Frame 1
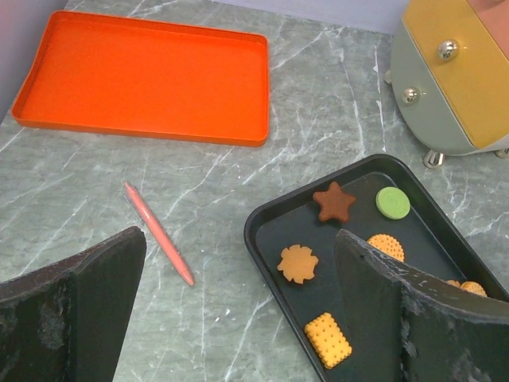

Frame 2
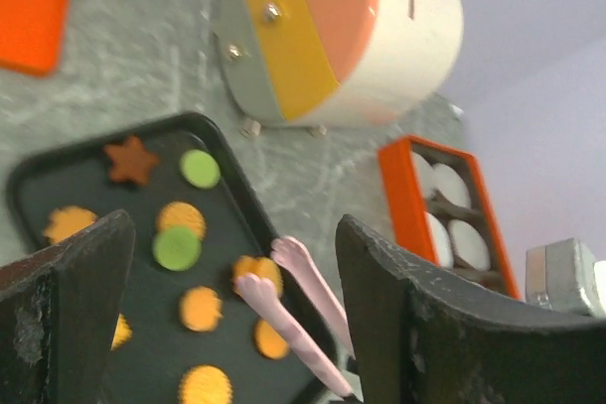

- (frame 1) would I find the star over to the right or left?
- Right
